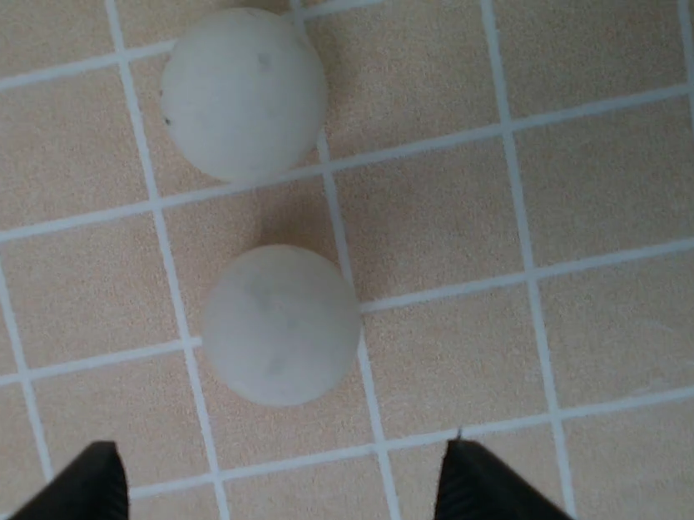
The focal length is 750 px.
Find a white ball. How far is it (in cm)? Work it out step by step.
Location: (244, 86)
Edge pixels: (165, 117), (322, 69)
Apparent size = sqrt((322 - 165)^2 + (117 - 69)^2) = 164 px
True size ≈ 3.7 cm
Depth = focal length * true size / apparent size = 750 * 3.7 / 164 = 16.9 cm
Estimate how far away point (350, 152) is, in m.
0.200
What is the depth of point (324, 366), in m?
0.172
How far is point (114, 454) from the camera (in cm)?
10.8
